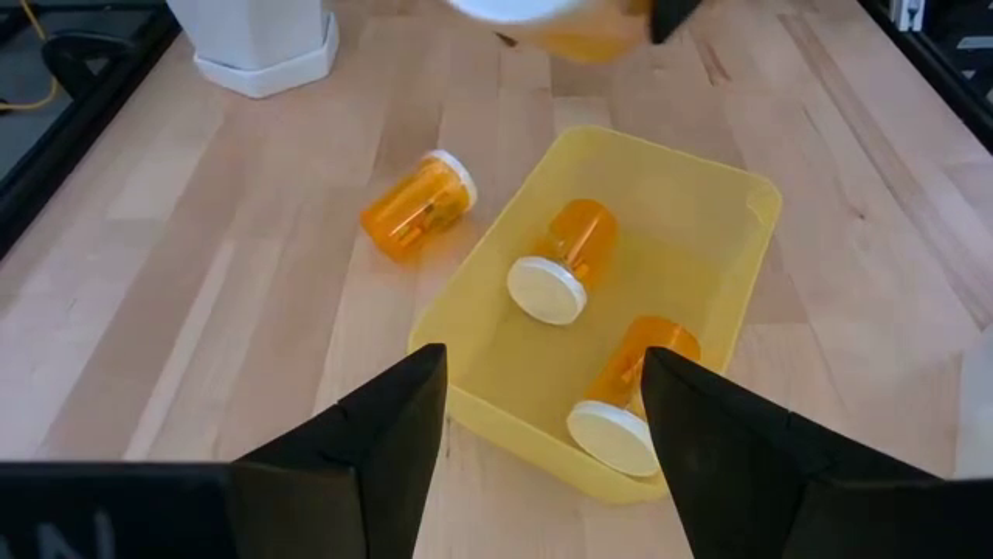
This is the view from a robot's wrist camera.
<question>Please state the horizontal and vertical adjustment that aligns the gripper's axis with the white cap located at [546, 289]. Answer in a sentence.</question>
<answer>The sideways and vertical offset from the gripper's axis to the white cap located at [546, 289] is 14 mm to the right and 41 mm down.</answer>
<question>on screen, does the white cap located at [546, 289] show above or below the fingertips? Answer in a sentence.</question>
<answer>In the 2D image, the white cap located at [546, 289] is above the fingertips.</answer>
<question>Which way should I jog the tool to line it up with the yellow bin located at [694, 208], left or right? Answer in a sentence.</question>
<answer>Compared with the jaws, the yellow bin located at [694, 208] is off to the right.</answer>
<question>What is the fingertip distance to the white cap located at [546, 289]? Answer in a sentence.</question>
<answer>The straight-line distance between the gripper tips and the white cap located at [546, 289] is 168 mm.</answer>
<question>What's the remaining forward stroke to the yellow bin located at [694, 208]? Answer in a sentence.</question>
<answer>The remaining forward travel before the fingers are even with the yellow bin located at [694, 208] is 204 mm.</answer>
